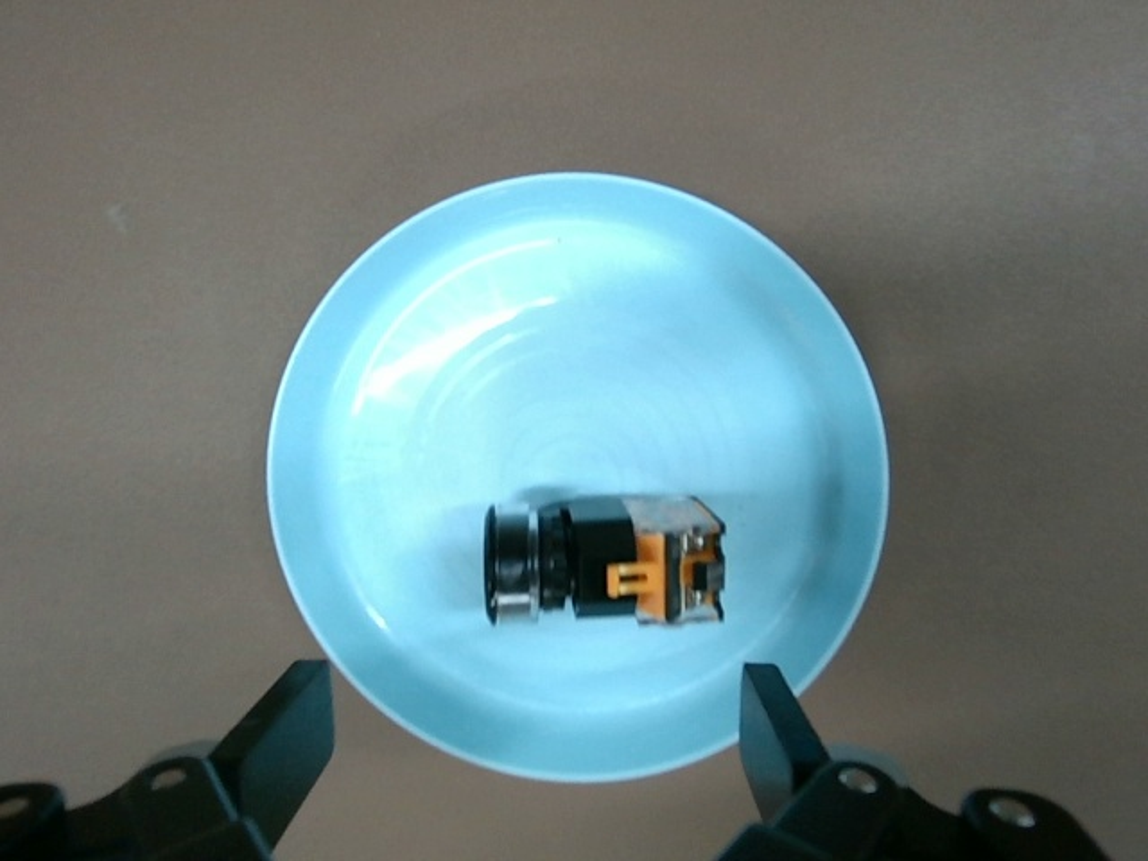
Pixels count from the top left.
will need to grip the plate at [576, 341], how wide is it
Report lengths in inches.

~7.2 inches.

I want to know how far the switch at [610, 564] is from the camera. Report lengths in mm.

~190 millimetres.

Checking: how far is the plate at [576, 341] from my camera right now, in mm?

~213 millimetres.

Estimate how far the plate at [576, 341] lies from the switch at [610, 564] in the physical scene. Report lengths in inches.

~2.7 inches.

